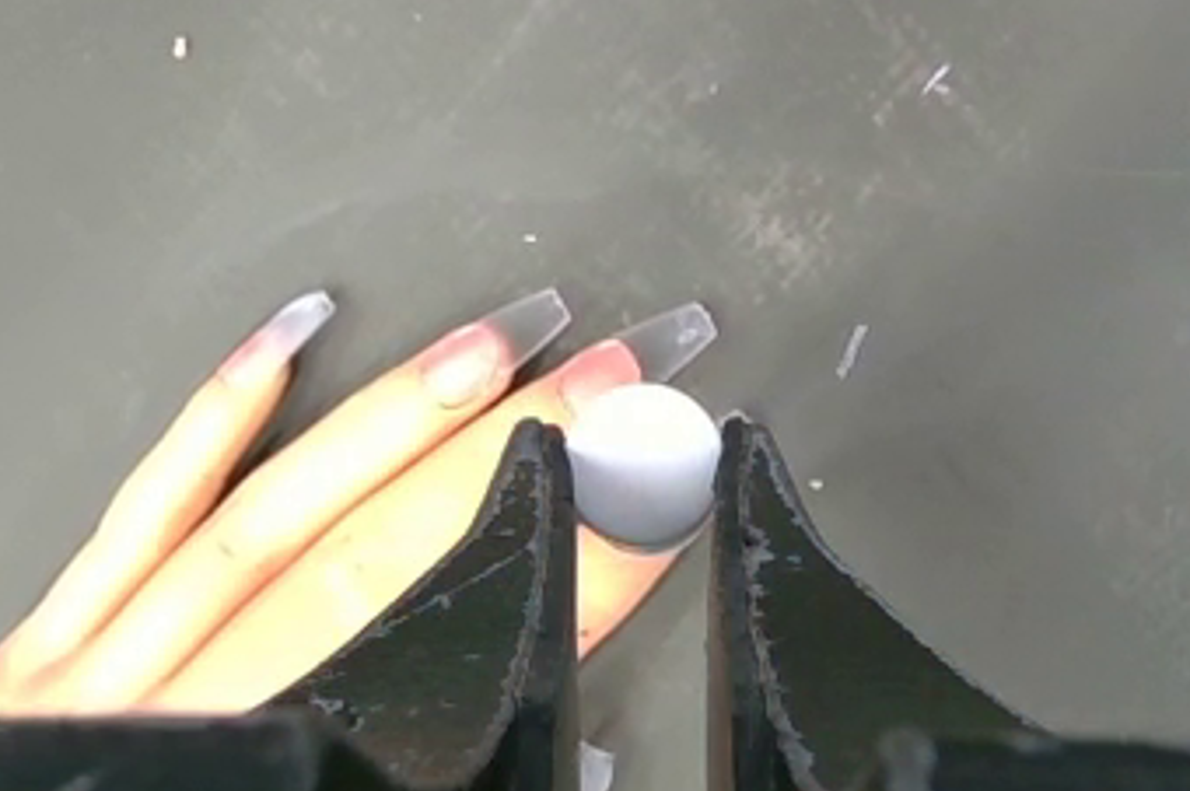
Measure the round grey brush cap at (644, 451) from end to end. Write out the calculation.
Physical size ≈ 1.5 cm
Edges: (644, 386), (644, 547)
Size in the image = 547 - 386 = 161 px
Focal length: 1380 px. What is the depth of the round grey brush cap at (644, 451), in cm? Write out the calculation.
Depth = focal length · physical size / size in the image = 1380 · 1.5 / 161 = 12.9 cm
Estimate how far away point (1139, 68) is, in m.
0.177
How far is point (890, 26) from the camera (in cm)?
18.4
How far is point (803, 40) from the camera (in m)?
0.188
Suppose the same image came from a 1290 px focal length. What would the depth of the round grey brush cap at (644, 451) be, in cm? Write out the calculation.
Depth = focal length · physical size / size in the image = 1290 · 1.5 / 161 = 12.0 cm
